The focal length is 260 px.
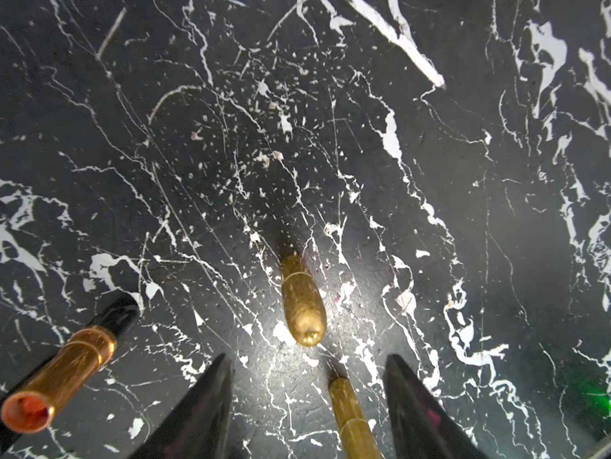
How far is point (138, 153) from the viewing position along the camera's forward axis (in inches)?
5.67

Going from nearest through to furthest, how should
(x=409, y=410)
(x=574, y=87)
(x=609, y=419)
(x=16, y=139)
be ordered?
(x=409, y=410)
(x=16, y=139)
(x=574, y=87)
(x=609, y=419)

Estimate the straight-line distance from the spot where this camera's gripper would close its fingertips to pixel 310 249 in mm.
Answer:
82

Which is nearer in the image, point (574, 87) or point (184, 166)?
point (184, 166)

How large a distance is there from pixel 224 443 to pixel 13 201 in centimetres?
16.2

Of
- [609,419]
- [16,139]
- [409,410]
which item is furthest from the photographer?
[609,419]

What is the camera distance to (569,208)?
0.193 metres

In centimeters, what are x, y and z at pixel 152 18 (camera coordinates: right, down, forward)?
(-7.9, -10.2, 13.3)

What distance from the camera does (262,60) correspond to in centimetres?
14.4

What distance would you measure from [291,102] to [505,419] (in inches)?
11.94

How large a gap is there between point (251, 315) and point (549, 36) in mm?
266

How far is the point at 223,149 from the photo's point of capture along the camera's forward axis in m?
0.150

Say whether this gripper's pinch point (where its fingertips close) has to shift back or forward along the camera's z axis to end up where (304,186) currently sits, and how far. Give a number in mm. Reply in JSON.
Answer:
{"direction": "forward", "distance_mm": 64}

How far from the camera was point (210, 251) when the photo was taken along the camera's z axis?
0.160 meters

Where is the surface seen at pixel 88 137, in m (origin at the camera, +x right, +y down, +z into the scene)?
(-0.116, -0.046, 0.139)

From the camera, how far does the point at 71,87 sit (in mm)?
134

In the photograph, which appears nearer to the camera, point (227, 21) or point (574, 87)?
point (227, 21)

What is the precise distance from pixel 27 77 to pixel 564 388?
44.0 cm

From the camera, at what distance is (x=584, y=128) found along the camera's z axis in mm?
182

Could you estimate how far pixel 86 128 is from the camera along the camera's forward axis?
0.138 m

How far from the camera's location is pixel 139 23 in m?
0.133

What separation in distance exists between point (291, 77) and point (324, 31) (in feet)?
0.102

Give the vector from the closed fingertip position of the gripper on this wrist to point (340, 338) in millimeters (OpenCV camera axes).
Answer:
(22, 25, 89)

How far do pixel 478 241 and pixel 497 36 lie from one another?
129 millimetres

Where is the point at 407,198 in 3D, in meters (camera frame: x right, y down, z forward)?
(0.069, -0.020, 0.172)

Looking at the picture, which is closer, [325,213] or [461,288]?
[325,213]

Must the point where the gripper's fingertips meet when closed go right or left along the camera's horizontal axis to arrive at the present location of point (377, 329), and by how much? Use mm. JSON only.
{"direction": "right", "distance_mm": 50}
